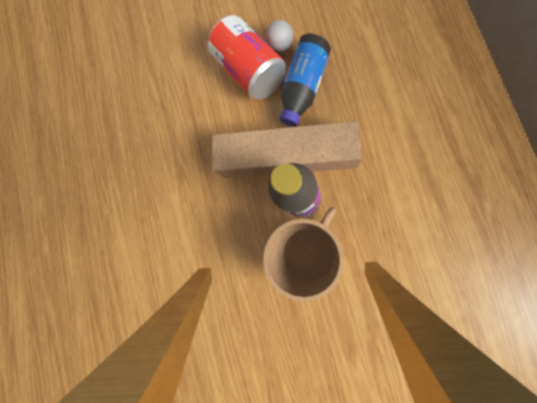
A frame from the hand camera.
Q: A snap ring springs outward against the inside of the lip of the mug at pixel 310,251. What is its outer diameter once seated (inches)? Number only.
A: 3
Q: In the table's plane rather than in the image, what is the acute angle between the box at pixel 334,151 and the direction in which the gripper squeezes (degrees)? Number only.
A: 1
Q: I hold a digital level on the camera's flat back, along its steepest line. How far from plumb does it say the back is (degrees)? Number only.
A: 76
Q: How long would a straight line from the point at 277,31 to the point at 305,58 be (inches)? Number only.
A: 3
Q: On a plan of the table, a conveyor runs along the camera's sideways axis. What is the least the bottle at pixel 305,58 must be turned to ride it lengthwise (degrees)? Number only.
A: 71
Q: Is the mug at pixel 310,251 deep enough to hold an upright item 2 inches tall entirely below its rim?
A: Yes.
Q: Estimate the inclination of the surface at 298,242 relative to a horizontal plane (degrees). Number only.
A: 0
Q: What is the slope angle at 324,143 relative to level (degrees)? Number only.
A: 0
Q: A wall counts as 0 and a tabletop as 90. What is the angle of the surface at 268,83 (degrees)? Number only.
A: 0
